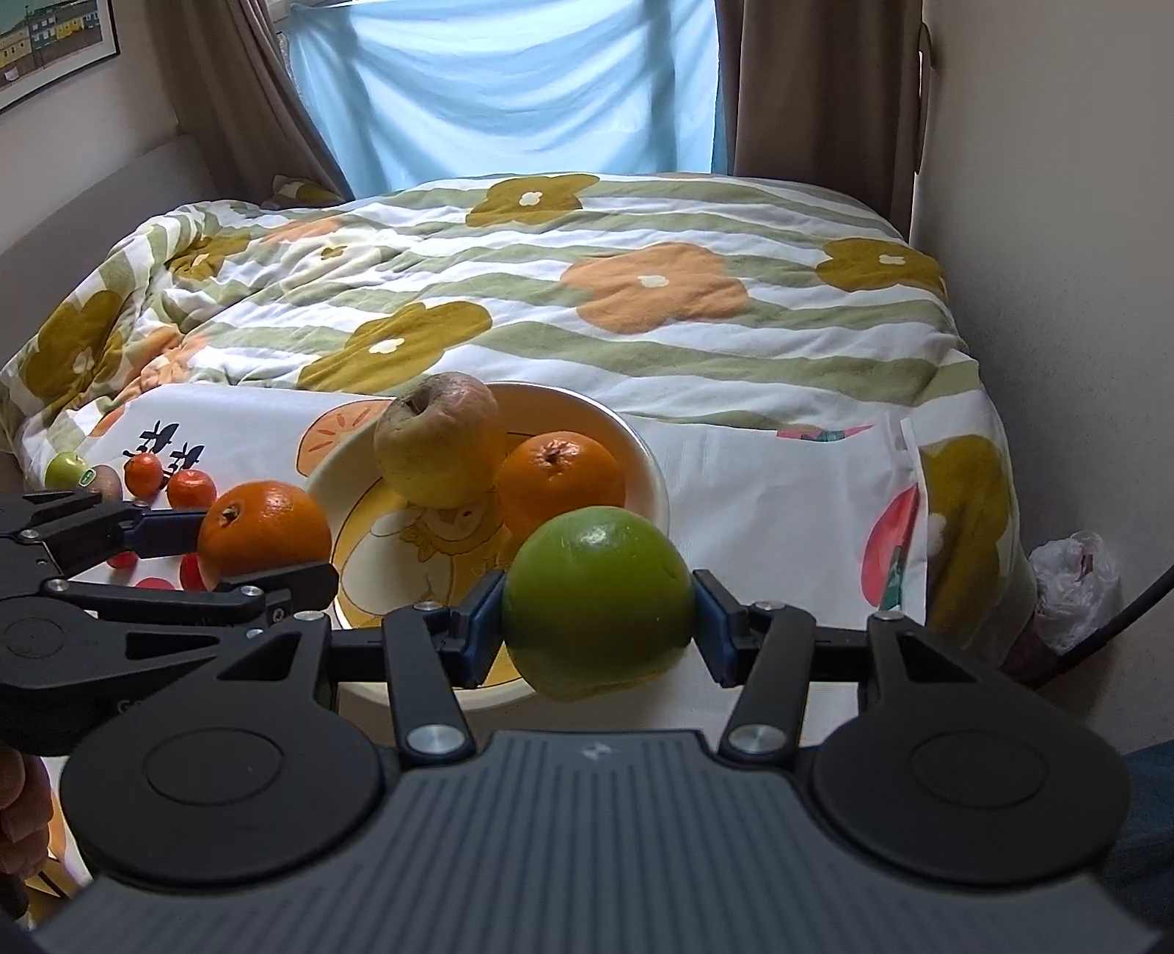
Input: Teleop here, how wide is the green fruit at pixel [596, 601] so I can set the jaws? Report lengths in mm.
Output: 44
Input: Can you see whether the flowered quilt at pixel [739, 303] or the green fruit at pixel [596, 601] is farther from the camera?
Output: flowered quilt
Input: Could you estimate how far the small red fruit at pixel [140, 472] is from the camera? Report lengths in mm.
Output: 321
